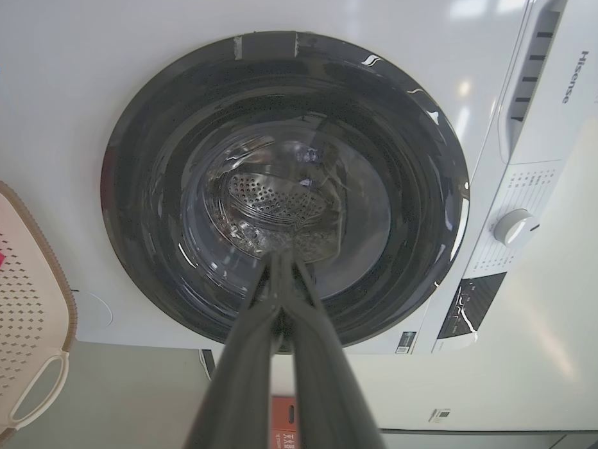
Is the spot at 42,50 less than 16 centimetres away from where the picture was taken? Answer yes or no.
No

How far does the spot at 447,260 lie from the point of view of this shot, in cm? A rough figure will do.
47

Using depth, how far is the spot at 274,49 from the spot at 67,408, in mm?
819

